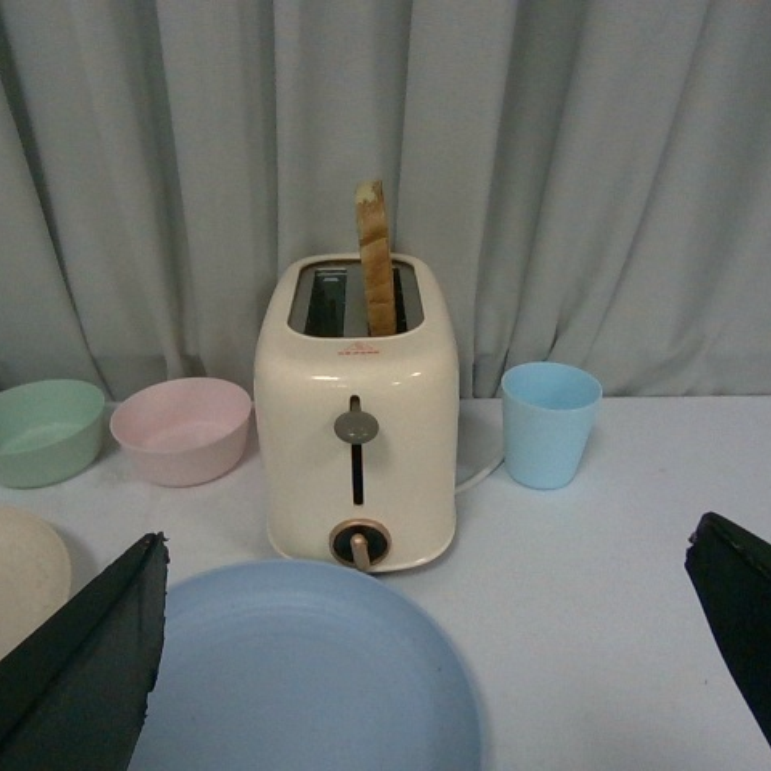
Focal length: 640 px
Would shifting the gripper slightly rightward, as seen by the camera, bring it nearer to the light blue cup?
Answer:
yes
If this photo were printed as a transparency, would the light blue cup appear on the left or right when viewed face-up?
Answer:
right
